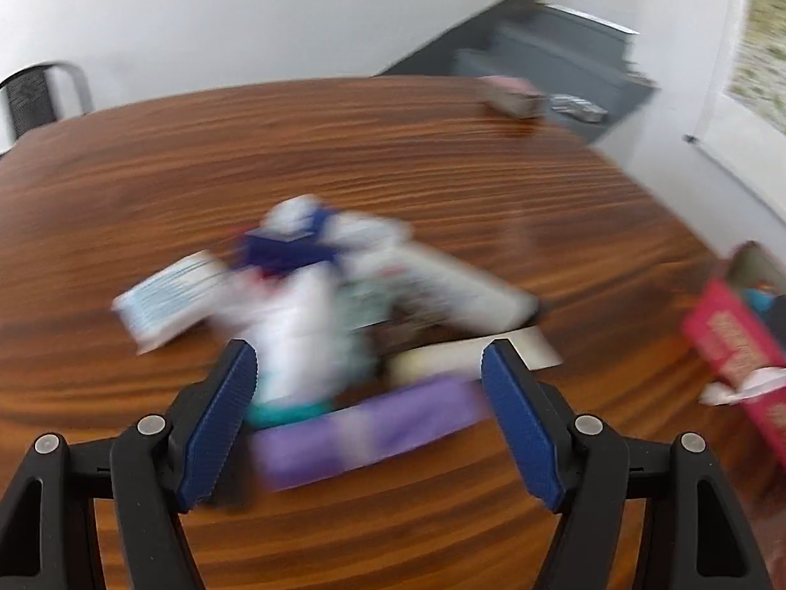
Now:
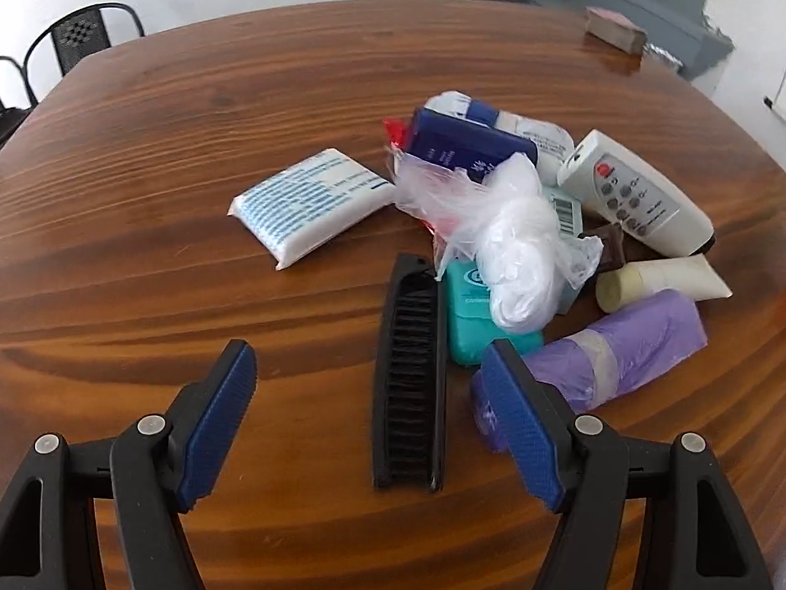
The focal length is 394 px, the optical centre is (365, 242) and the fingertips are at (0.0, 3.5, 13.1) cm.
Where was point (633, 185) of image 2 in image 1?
[423, 281]
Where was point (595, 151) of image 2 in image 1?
[388, 255]
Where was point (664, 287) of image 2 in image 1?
[443, 369]
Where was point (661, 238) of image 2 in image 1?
[464, 321]
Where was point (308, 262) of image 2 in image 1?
[172, 346]
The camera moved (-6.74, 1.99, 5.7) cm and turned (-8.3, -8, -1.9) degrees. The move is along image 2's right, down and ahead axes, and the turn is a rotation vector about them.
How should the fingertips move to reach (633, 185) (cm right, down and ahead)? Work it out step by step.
Same point in image 1: (423, 281)
Lens distortion: too large to triangulate
Depth ≈ 16.4 cm
Right of the camera ≈ 13.6 cm
Down from the camera ≈ -2.9 cm
From the fingertips = (right, down, depth) − fingertips = (13.6, -2.9, 16.4) − (0.0, 3.5, 13.1) = (13.6, -6.4, 3.3) cm
Between the fingers? no
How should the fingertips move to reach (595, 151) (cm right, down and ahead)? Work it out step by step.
Same point in image 1: (388, 255)
Lens distortion: too large to triangulate
Depth ≈ 16.1 cm
Right of the camera ≈ 11.0 cm
Down from the camera ≈ -4.4 cm
From the fingertips = (right, down, depth) − fingertips = (11.0, -4.4, 16.1) − (0.0, 3.5, 13.1) = (11.0, -7.9, 3.0) cm
Between the fingers? no
